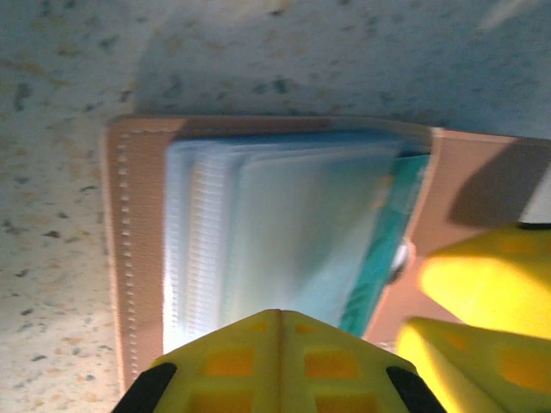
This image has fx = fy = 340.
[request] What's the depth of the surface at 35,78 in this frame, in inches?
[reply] 2.3 inches
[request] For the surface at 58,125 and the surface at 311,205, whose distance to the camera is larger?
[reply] The surface at 311,205
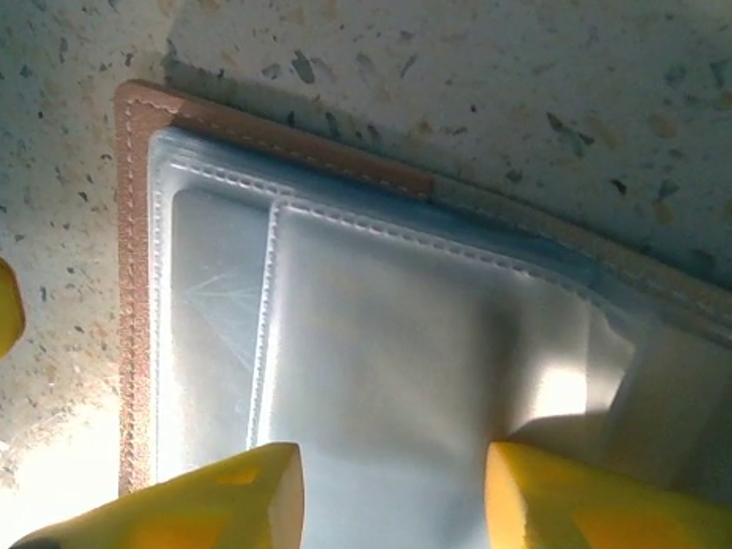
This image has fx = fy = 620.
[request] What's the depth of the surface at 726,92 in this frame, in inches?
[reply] 2.6 inches
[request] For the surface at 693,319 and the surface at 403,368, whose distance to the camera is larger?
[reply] The surface at 403,368
